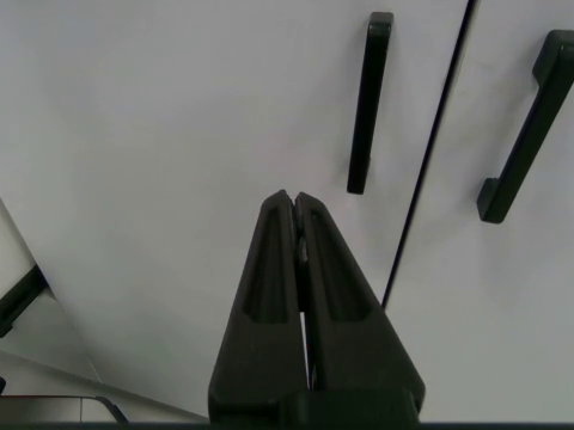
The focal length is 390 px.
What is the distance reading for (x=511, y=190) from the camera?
0.663 feet

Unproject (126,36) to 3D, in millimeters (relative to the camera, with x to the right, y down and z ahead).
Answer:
(-95, -105, 224)

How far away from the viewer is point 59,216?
0.359m

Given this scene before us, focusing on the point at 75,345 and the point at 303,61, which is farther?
the point at 75,345

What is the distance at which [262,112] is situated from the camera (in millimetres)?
236

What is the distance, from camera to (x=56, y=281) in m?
0.446

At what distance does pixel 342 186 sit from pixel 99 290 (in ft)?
1.050

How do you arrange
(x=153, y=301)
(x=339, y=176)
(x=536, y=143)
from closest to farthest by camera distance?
(x=536, y=143) → (x=339, y=176) → (x=153, y=301)

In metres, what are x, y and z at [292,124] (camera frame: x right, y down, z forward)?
(0.003, -0.055, 0.238)

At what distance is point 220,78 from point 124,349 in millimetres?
431

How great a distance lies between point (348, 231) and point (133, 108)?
171 millimetres

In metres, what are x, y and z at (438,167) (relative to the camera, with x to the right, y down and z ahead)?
(0.087, -0.027, 0.230)

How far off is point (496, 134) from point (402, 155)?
0.049 meters

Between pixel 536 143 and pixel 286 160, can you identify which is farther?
pixel 286 160

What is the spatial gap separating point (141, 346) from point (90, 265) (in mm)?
153

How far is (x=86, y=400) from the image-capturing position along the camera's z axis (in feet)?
1.606

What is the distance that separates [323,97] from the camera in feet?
0.726

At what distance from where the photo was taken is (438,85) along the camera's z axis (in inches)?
7.92

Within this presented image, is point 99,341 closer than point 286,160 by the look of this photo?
No

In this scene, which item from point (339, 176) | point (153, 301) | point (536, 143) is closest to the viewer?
point (536, 143)

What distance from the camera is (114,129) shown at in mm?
273

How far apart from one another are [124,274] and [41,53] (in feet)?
0.736

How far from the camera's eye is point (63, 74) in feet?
0.828
